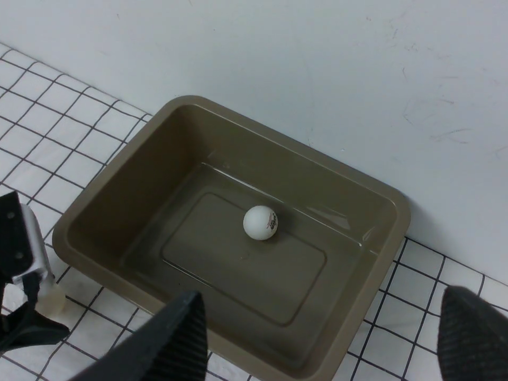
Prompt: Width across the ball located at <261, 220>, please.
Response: Approximately 41 mm.

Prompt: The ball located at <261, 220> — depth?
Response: 558 mm.

